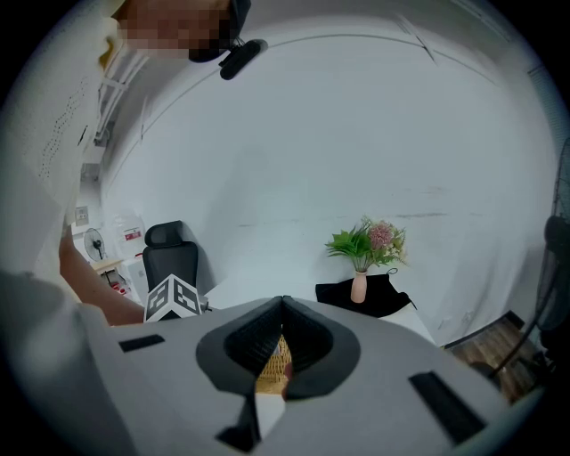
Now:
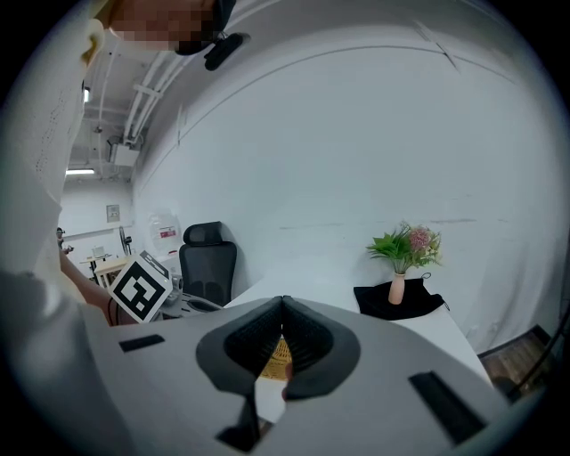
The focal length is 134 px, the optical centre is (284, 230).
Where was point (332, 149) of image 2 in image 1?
[290, 140]
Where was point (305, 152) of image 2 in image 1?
[262, 145]
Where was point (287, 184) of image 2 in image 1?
[243, 179]
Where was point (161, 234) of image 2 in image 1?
[126, 237]
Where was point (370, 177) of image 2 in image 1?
[330, 170]
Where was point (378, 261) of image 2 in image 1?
[339, 258]
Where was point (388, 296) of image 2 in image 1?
[350, 294]
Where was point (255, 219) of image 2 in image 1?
[213, 217]
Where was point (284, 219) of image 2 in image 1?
[242, 216]
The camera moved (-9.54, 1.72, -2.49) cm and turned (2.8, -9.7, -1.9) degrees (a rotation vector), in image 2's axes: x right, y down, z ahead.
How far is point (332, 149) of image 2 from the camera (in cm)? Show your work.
Same point in image 1: (290, 140)
Lens distortion: too large to triangulate
Estimated depth ≈ 54.4 cm
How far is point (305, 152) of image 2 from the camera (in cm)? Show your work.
Same point in image 1: (262, 145)
Lens distortion: too large to triangulate
Estimated depth ≈ 59.8 cm
